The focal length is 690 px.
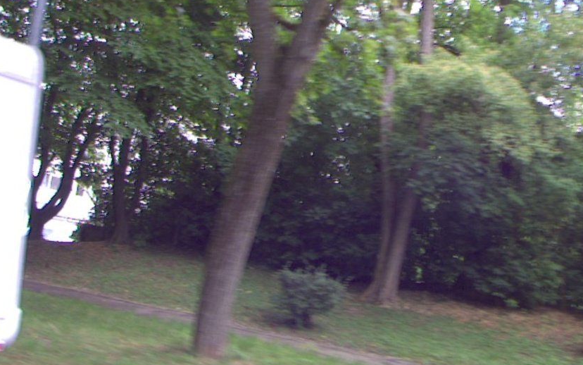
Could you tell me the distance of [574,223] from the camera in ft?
46.7

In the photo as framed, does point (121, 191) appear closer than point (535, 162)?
No

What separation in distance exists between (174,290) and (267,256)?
14.0 ft

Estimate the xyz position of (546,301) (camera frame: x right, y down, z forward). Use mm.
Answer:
(5308, 2362, 13948)

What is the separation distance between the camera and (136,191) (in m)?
23.1

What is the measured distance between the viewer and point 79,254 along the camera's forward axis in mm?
20953

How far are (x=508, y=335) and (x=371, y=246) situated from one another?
4.56m

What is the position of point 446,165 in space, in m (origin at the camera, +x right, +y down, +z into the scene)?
(3.11, -0.33, 13.84)

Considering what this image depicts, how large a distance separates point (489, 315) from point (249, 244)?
28.9 ft

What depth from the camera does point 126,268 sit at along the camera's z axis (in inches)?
753

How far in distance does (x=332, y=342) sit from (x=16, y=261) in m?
7.50

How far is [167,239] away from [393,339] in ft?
41.3

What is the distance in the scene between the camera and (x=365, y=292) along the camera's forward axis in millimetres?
16348

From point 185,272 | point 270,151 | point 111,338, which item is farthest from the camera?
point 185,272

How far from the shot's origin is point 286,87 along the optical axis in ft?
23.3

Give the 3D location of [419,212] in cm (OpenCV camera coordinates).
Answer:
(311, 69, 1666)

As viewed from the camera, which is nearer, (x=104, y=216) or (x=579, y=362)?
(x=579, y=362)

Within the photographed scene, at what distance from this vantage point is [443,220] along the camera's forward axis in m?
15.2

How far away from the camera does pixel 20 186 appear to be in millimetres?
5824

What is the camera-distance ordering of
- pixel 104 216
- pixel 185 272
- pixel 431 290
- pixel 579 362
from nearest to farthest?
1. pixel 579 362
2. pixel 431 290
3. pixel 185 272
4. pixel 104 216

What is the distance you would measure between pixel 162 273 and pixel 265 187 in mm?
11682

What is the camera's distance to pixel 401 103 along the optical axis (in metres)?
13.6

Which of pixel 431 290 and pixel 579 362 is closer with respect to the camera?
pixel 579 362
